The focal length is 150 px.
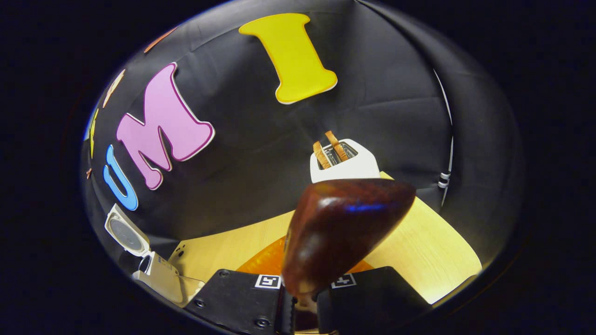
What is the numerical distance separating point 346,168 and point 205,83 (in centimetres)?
35.9

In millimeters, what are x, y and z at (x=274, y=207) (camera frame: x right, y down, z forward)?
(-79, 131, 476)

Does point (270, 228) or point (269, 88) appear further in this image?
point (270, 228)

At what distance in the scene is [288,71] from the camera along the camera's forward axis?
0.856ft

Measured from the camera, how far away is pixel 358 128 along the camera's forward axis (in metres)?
0.38

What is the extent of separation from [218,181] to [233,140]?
146mm

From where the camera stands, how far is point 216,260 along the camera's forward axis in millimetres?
375

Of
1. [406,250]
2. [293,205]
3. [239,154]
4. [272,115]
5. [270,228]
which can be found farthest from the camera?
[293,205]

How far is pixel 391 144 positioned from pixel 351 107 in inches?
6.95

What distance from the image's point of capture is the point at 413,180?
0.42 metres

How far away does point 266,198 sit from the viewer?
451 millimetres

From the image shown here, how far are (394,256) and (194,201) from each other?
55.5cm

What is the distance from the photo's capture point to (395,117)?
1.083 ft

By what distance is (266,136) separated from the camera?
1.129 ft

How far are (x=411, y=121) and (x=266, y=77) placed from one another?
1.348 ft

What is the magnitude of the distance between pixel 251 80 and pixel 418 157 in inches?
21.02

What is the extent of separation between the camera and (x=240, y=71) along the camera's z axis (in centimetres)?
23.4

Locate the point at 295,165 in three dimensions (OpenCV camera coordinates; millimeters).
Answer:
(-9, -20, 412)

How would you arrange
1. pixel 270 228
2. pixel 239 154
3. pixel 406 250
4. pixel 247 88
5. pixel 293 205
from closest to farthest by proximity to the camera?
pixel 406 250
pixel 247 88
pixel 239 154
pixel 270 228
pixel 293 205

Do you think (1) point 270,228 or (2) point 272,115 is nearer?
(2) point 272,115

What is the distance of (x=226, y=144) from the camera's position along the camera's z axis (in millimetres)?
323

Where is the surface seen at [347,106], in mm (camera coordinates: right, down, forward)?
(128, -197, 346)

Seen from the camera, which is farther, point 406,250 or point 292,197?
point 292,197
